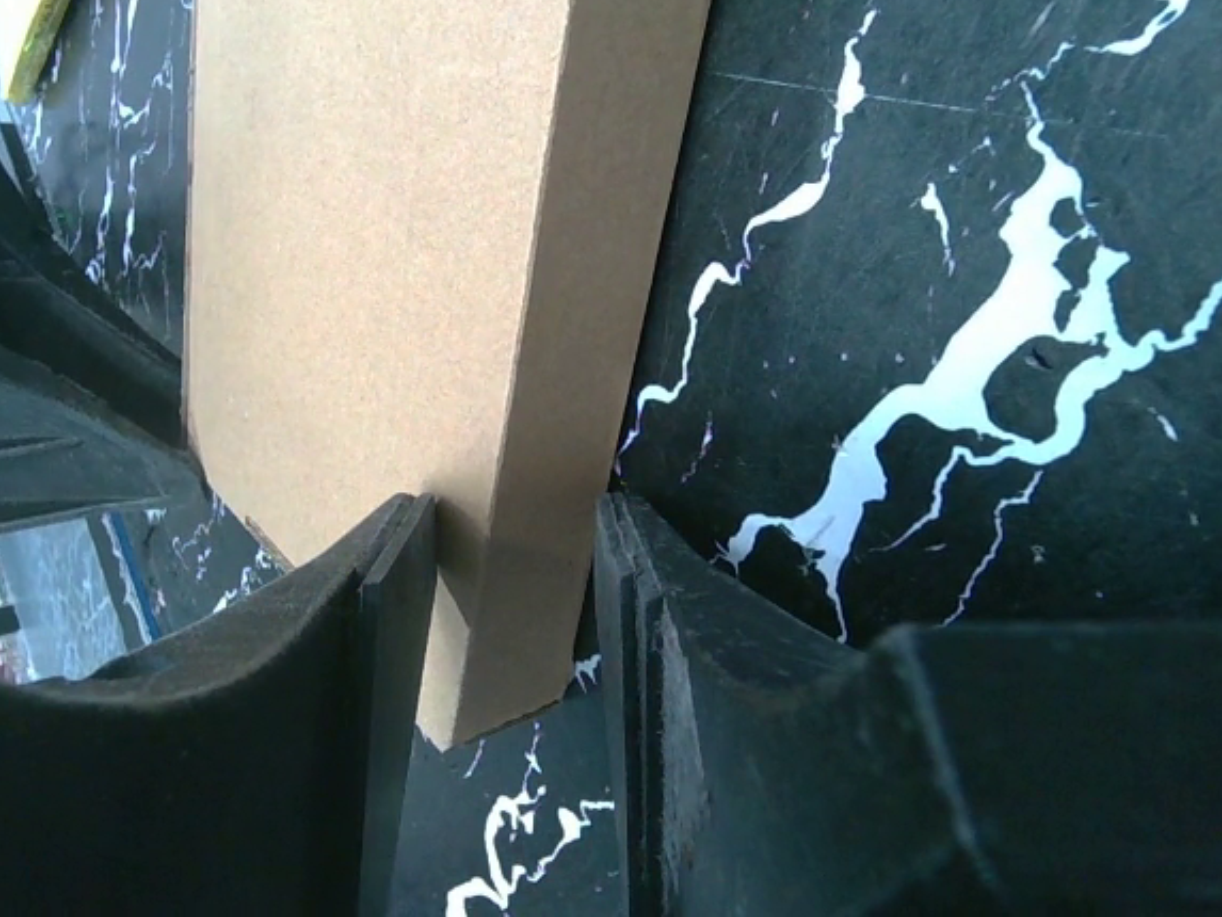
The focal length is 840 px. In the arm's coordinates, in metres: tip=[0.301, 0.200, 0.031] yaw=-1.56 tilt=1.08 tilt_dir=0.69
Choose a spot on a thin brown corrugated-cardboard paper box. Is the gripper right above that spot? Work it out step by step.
Thin brown corrugated-cardboard paper box: at (442, 79)
Where the gripper would land: (514, 507)
Offset right in the image ≈ -0.001 m
Offset up in the image ≈ 0.071 m
Image right, in the arm's axes = (cos(yaw), sin(yaw)) = (cos(-1.56), sin(-1.56)) = (0.011, -1.000)
Image up, in the arm's axes = (-sin(yaw), cos(yaw)) = (1.000, 0.011)
Move = offset right × image right + offset up × image up = -0.001 × (0.011, -1.000) + 0.071 × (1.000, 0.011) = (0.071, 0.002) m
New position = tip + move = (0.301, 0.200) + (0.071, 0.002) = (0.372, 0.202) m
Distance to move = √(0.071² + 0.002²) = 0.071 m
Lined up (within 0.02 m)? 0.071 ≥ 0.02, so no
